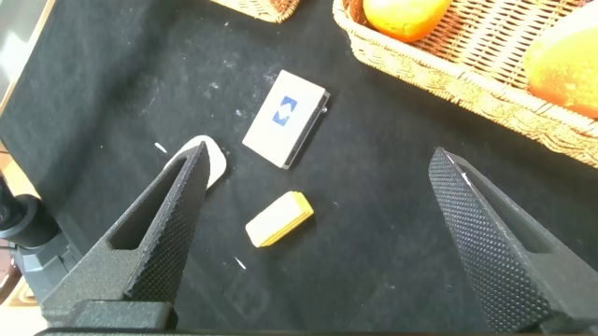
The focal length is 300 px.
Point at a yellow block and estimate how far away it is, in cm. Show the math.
Pixel: (278, 220)
Endpoints: (251, 240), (306, 198)
Size in pixels = √((306 − 251)² + (240 − 198)²) = 69 px
Actual size ≈ 7.2 cm
Depth = focal length × actual size / size in pixels = 300 × 7.2 / 69 = 31.3 cm
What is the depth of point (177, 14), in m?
0.465
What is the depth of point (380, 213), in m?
0.299
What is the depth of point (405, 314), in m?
0.274
